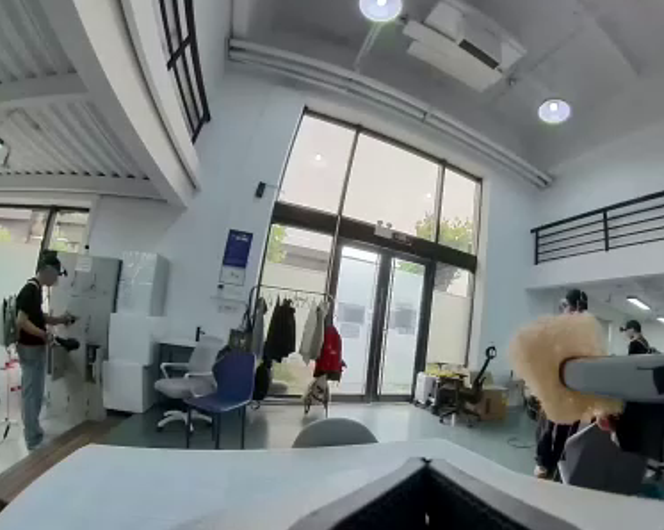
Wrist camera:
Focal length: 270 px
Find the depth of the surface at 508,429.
247 cm
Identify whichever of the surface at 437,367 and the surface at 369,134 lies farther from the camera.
the surface at 369,134
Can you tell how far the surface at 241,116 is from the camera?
387 cm
